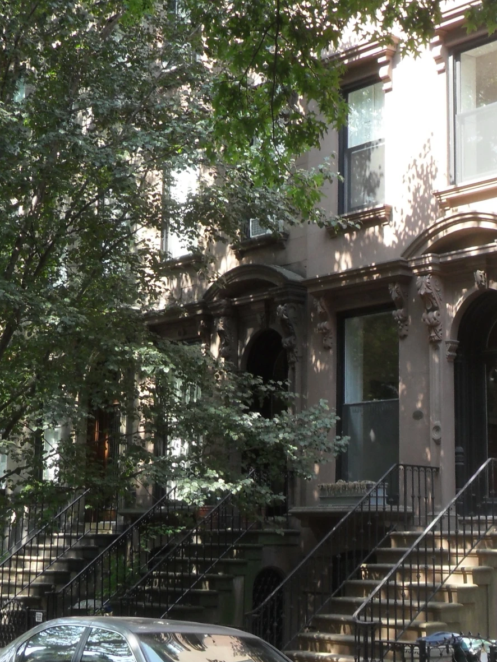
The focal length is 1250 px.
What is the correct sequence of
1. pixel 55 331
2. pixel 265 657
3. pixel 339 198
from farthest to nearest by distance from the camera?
pixel 339 198 > pixel 55 331 > pixel 265 657

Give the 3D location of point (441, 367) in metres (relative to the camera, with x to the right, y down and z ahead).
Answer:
(2.54, 0.48, 16.62)

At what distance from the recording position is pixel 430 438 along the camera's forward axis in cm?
1669

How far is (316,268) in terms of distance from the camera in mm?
18736

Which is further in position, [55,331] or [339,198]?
[339,198]

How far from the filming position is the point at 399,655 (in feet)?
44.7

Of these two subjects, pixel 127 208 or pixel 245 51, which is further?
pixel 127 208

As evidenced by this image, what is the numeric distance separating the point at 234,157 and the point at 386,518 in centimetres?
694

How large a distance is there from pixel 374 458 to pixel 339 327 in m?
2.06

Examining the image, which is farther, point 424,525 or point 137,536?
point 137,536

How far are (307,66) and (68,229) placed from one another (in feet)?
20.7

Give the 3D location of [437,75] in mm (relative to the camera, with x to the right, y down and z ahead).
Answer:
(2628, -3557, 17373)

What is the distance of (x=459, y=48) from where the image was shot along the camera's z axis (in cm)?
1726

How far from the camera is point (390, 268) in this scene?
1710 cm

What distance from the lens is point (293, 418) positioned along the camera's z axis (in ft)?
53.9

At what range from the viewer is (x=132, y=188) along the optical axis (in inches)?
622

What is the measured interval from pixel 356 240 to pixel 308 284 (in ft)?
3.17

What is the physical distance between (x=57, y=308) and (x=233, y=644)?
20.0ft

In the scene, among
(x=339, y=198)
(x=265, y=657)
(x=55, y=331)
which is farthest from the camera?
(x=339, y=198)

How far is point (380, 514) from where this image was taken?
54.2ft

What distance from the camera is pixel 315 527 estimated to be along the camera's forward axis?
17818 mm

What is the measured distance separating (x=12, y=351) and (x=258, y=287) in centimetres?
472

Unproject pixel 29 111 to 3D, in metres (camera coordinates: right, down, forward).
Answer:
(-2.75, -2.76, 15.43)
